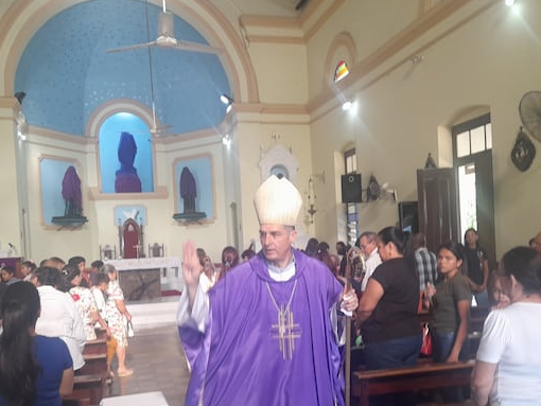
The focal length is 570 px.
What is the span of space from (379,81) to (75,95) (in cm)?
989

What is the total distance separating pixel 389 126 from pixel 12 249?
8756mm

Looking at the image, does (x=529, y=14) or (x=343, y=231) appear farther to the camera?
(x=343, y=231)

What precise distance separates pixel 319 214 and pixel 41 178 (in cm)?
776

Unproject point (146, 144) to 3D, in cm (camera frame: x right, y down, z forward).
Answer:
(-399, -186, 1875)

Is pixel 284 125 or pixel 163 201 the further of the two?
pixel 163 201

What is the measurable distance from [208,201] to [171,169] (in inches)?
72.7

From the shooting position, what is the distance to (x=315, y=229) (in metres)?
14.4

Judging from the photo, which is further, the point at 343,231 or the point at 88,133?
the point at 88,133

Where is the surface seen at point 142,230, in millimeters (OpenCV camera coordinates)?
(-3926, 864, 17640)

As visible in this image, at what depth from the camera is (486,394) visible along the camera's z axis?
217cm

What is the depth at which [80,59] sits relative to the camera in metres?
16.6

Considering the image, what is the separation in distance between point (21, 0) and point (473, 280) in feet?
39.1

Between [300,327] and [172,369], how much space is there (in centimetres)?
478

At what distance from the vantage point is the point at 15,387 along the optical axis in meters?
2.55

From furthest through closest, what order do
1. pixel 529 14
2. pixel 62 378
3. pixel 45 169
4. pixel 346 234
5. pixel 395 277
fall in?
1. pixel 45 169
2. pixel 346 234
3. pixel 529 14
4. pixel 395 277
5. pixel 62 378

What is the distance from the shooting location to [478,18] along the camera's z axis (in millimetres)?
8062

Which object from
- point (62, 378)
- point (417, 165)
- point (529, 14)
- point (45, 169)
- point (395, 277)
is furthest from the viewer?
point (45, 169)

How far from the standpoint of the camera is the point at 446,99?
8.88 meters

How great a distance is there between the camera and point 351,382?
3515mm

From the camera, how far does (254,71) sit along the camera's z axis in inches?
588

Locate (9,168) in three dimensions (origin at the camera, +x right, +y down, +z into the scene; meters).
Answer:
(-6.00, -0.79, 13.36)

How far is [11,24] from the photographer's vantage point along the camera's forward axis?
13559 mm
